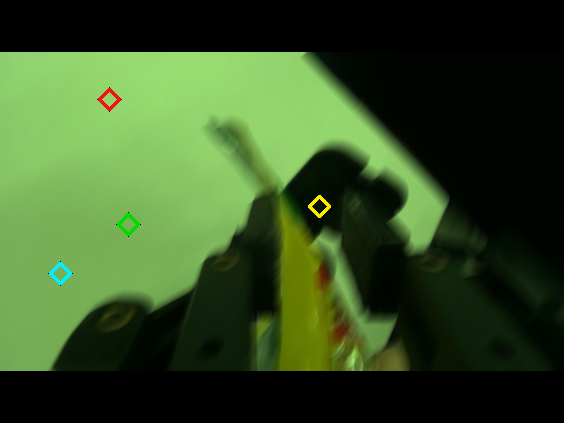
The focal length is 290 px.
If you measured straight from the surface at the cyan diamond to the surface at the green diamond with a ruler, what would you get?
62 mm
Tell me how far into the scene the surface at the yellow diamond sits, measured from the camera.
223 mm
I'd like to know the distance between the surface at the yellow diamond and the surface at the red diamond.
246 mm
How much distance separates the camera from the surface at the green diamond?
261 mm
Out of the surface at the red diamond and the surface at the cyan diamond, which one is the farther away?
the surface at the red diamond
